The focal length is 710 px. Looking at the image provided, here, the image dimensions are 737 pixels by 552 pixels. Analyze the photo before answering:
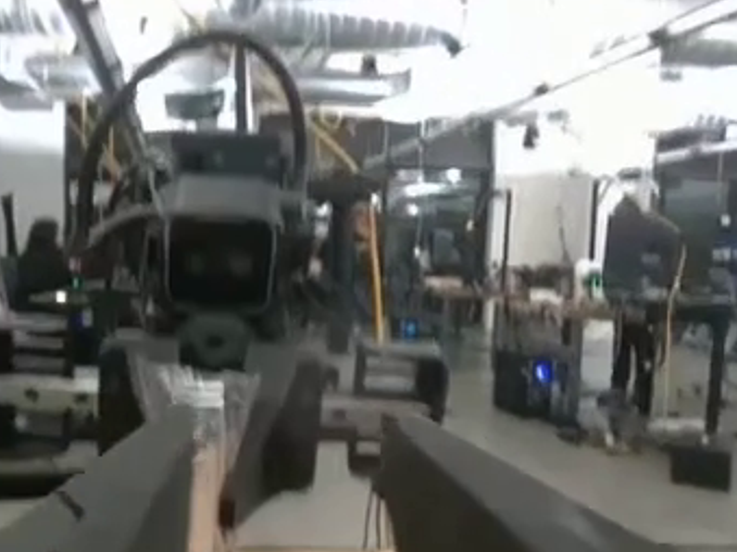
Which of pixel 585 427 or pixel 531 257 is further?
pixel 531 257

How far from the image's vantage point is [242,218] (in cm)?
26.9

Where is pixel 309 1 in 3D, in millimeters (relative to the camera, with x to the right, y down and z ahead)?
(-401, -1783, 4668)

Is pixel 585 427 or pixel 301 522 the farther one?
pixel 585 427

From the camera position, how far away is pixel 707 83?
17.708ft

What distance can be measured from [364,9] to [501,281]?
84.98 inches

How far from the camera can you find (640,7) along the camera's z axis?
494.7 cm

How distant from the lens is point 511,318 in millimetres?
5382

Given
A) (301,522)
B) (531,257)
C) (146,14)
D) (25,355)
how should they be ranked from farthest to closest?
(531,257) → (146,14) → (301,522) → (25,355)

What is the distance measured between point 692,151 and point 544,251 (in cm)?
116.8

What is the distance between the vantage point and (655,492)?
4.053 m

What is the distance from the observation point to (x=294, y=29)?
4.692m

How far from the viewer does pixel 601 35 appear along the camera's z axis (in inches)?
197.13

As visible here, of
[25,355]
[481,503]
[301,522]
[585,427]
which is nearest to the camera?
[481,503]

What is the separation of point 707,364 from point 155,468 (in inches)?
216.32

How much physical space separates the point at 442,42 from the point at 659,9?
1317mm

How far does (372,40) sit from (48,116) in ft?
7.400

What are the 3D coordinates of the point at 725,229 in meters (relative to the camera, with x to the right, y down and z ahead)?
(2.332, -0.299, 5.224)

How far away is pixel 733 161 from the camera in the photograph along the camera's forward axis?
17.583 feet

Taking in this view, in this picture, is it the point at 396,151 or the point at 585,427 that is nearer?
the point at 585,427

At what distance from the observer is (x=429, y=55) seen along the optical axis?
17.090 feet

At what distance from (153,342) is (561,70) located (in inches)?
205.76

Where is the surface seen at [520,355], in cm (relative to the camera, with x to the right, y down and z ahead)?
(105.9, 58.0, 532.3)
